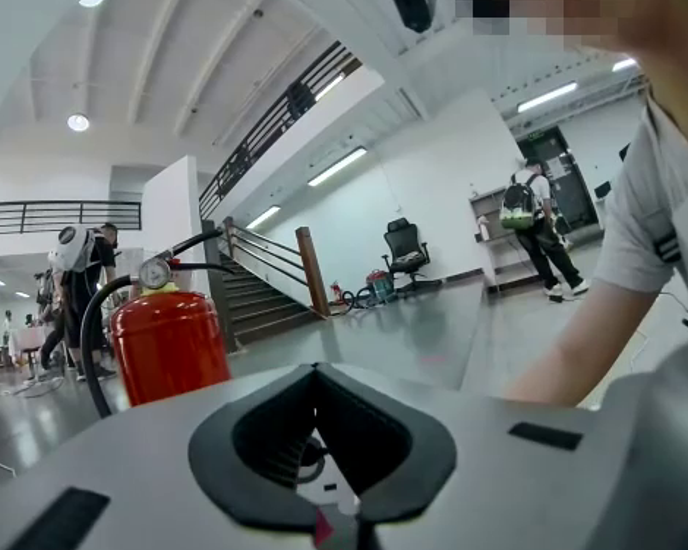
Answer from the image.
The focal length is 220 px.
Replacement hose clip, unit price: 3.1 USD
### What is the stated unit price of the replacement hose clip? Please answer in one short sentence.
The stated unit price is 3.1 USD.

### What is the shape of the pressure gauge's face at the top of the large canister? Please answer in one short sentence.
The face of the gauge is round.

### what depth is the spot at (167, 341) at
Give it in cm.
about 17cm

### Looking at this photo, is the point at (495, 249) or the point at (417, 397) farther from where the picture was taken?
the point at (495, 249)

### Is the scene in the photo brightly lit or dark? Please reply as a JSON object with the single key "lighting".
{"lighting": "brightly lit"}

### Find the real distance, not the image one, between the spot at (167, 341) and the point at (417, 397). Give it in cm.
about 22cm

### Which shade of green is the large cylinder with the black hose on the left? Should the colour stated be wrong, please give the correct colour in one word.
Red

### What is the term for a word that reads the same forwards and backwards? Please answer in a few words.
It is a palindrome.

